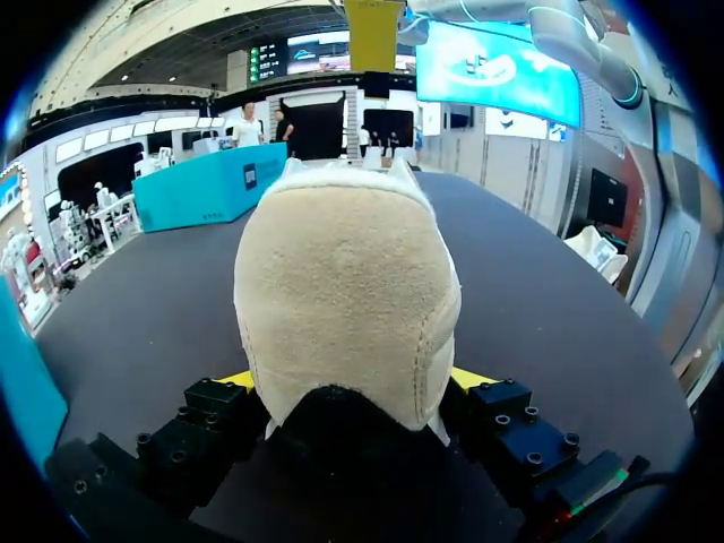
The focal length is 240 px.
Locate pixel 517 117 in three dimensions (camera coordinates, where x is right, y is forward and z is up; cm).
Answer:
(262.1, 264.6, 265.9)

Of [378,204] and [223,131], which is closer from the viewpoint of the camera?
[378,204]

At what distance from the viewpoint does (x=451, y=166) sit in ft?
18.343

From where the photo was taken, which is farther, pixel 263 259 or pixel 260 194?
pixel 260 194

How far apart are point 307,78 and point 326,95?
2.797ft

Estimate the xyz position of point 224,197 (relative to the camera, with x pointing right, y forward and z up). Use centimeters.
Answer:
(-24.8, 37.2, 14.7)

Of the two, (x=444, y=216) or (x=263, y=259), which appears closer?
(x=263, y=259)

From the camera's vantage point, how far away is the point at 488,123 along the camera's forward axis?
3.596 m

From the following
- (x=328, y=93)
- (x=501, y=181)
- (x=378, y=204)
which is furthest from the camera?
(x=328, y=93)

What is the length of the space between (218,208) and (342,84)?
7.347 m

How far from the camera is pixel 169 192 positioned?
356 millimetres

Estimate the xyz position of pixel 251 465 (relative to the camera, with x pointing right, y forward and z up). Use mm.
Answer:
(-54, 83, -95)

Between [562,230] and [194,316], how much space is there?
2.096 m

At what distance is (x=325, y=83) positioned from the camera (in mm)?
5249

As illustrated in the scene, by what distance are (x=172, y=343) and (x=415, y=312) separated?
200 millimetres

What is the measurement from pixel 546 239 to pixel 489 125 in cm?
492.8

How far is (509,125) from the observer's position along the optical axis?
9.629 ft

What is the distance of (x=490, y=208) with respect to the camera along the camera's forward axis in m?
0.474

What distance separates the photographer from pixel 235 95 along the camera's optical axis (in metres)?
5.146

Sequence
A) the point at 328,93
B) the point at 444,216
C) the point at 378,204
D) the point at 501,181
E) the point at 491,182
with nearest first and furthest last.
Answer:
1. the point at 378,204
2. the point at 444,216
3. the point at 501,181
4. the point at 491,182
5. the point at 328,93

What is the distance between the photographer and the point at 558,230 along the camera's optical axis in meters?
1.355

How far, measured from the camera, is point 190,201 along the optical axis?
0.371m
